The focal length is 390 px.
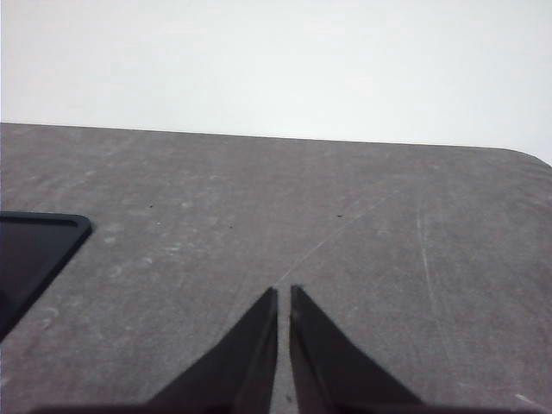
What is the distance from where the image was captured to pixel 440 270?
1.266 feet

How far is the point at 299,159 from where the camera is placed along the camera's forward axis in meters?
0.64

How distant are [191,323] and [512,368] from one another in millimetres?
240

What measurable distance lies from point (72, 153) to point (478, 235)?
0.58m

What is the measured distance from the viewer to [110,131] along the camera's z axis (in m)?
0.71

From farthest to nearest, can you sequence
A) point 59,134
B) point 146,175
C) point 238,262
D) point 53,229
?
point 59,134 → point 146,175 → point 53,229 → point 238,262

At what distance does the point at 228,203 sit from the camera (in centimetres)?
48.7

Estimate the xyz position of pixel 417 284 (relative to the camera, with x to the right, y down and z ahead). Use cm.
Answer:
(12.5, 7.3, 36.4)

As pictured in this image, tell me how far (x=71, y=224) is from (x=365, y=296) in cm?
30.9

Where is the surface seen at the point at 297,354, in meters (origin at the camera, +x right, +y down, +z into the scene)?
(0.004, 0.039, 0.103)

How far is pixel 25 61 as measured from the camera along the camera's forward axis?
2.200 feet

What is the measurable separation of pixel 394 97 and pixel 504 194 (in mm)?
249

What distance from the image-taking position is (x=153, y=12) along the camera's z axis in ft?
2.07

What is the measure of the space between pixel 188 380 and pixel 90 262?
33.5 centimetres

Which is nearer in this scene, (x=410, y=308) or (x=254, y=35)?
(x=410, y=308)

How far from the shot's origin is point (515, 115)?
700 millimetres

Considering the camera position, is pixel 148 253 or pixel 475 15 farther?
pixel 475 15

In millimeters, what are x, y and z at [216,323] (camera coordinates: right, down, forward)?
(-53, 93, 308)

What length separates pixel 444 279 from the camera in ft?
1.22

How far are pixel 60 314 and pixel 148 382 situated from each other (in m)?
0.10

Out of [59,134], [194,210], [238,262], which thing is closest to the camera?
[238,262]

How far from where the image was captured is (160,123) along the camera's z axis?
28.30 inches
